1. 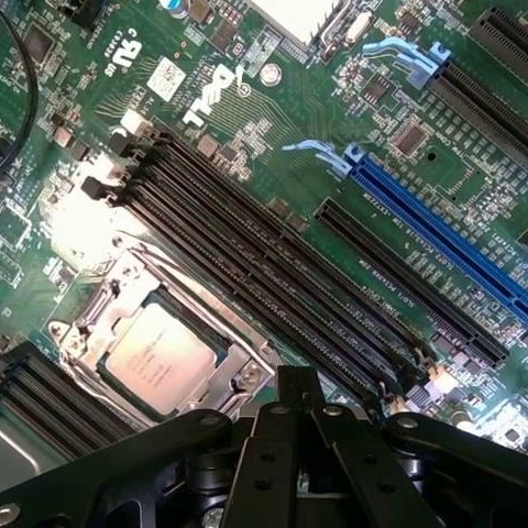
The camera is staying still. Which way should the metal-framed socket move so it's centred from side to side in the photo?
Right
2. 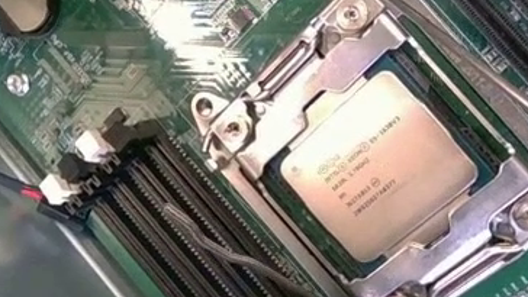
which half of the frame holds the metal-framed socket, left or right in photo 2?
Right
